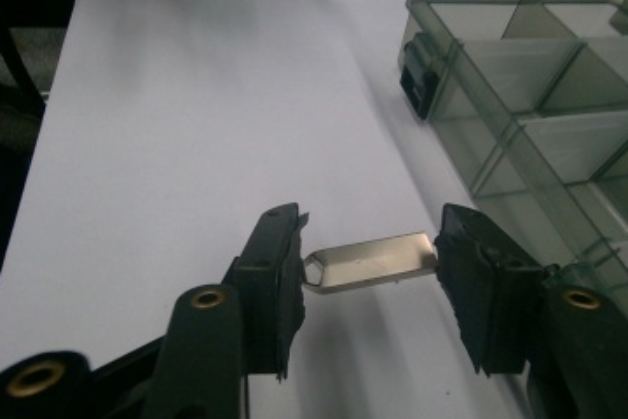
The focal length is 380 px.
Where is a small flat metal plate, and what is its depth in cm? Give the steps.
Location: (365, 259)
Endpoints: (365, 241), (373, 285)
Apparent size = √((373 − 365)² + (285 − 241)²) = 45 px
Actual size ≈ 1.1 cm
Distance = focal length × actual size ÷ apparent size = 380 × 1.1 ÷ 45 = 9.3 cm
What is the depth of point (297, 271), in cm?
8.5
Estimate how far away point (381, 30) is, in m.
0.23
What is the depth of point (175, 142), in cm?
16.1
